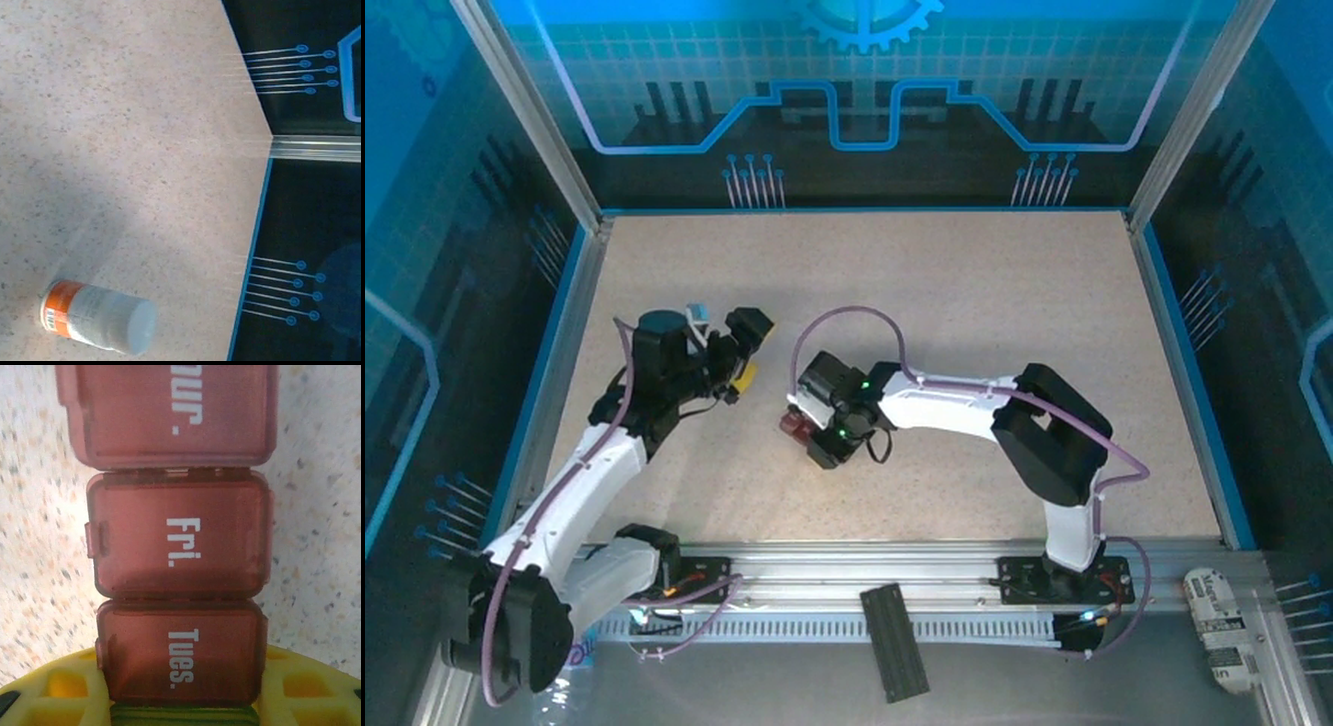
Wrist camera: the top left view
the white bottle located at x=98, y=318 real width: 4.2 cm.
the white bottle located at x=98, y=318 size along longest axis: 9.0 cm.
the white bottle located at x=98, y=318 range from camera: 30.5 cm.
